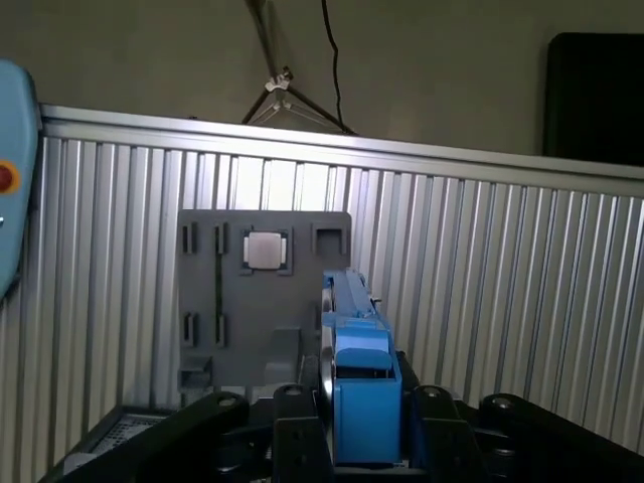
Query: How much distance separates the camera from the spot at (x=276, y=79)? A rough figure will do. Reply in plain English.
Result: The camera sees the spot at (x=276, y=79) at a depth of 38 inches.
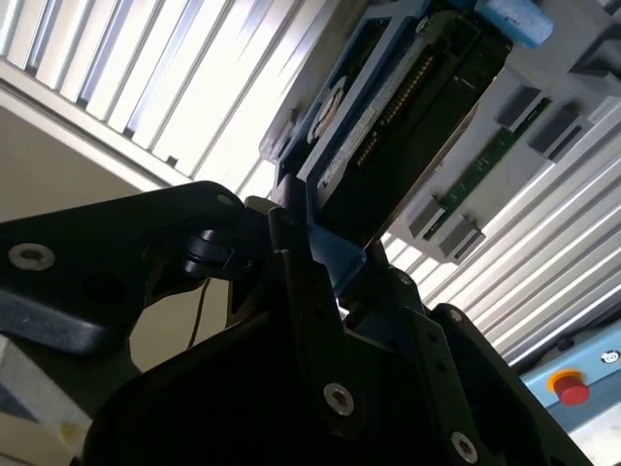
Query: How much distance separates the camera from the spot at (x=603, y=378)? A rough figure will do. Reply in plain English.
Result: The camera sees the spot at (x=603, y=378) at a depth of 15 inches.
